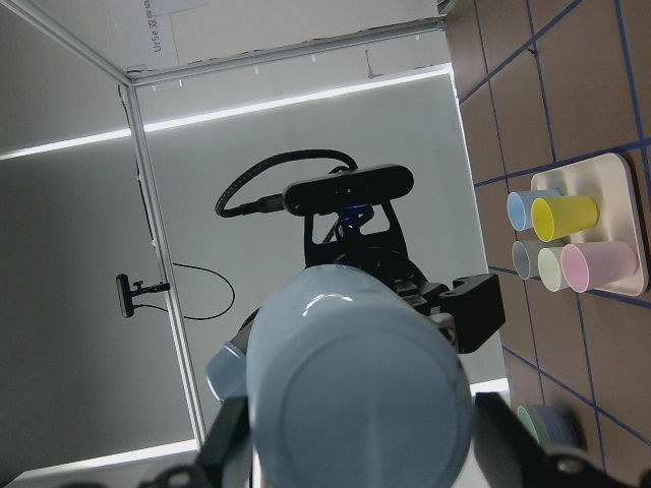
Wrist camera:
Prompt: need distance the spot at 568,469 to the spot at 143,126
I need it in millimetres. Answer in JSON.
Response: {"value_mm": 1435}

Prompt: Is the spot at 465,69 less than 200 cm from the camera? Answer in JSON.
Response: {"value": true}

